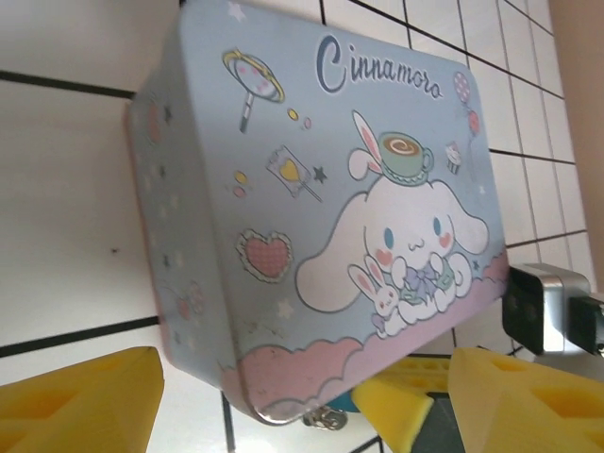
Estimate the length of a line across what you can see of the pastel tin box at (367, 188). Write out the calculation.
Physical span: about 18.0 cm
Edge pixels: (144, 227), (491, 167)
Span in the image = sqrt((491 - 144)^2 + (227 - 167)^2) = 352 px
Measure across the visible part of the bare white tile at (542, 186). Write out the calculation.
Physical span: about 9.4 cm
Edge pixels: (538, 160), (551, 235)
Span in the image = sqrt((551 - 538)^2 + (235 - 160)^2) = 76 px
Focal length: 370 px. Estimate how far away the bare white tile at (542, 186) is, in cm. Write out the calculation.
Distance = focal length * physical span / span in the image = 370 * 9.4 / 76 = 45.8 cm
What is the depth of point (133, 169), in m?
0.162
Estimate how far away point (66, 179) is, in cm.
14.6
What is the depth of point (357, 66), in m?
0.145
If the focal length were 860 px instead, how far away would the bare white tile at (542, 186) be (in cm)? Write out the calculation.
Distance = focal length * physical span / span in the image = 860 * 9.4 / 76 = 106.4 cm
